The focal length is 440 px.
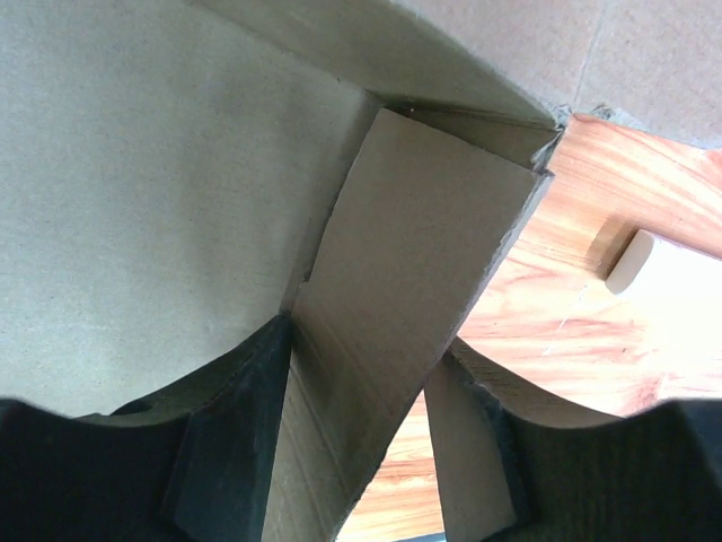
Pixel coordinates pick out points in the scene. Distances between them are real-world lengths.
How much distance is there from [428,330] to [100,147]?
0.291 feet

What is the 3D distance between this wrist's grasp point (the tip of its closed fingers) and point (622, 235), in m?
0.14

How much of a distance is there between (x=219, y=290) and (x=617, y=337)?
0.22 m

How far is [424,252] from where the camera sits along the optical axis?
0.10 m

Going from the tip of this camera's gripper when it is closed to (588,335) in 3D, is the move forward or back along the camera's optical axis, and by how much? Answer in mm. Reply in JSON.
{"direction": "forward", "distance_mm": 81}

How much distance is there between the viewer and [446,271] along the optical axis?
95 millimetres

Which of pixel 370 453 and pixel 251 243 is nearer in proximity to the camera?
pixel 370 453

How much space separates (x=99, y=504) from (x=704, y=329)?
341 millimetres

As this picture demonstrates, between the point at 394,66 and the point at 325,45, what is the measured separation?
0.66 inches

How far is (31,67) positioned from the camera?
0.305 feet

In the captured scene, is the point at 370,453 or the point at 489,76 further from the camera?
the point at 370,453

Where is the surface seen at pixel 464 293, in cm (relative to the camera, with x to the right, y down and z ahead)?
(2.2, 0.5, 9.1)

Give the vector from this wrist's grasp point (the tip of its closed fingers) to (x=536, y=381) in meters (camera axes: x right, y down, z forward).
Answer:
(0.102, 0.041, 0.084)

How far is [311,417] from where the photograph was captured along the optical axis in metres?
0.13

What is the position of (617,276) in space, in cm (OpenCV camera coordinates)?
(11.7, 0.4, 19.6)

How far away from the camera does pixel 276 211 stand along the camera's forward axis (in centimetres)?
13.0

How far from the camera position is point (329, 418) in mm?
123

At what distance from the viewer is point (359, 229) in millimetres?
122

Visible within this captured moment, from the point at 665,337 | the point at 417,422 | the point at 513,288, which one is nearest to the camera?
the point at 513,288

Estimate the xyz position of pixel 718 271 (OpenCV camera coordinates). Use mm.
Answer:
(173, 2, 208)

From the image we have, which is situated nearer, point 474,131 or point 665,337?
point 474,131

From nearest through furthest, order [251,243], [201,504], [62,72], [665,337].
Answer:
[201,504], [62,72], [251,243], [665,337]

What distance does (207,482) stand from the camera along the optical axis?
0.236ft

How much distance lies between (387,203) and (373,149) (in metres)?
0.02

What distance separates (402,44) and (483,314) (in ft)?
0.43

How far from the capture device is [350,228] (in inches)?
4.94

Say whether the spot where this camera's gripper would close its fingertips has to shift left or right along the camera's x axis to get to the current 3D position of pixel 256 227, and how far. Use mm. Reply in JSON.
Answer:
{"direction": "left", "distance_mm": 24}
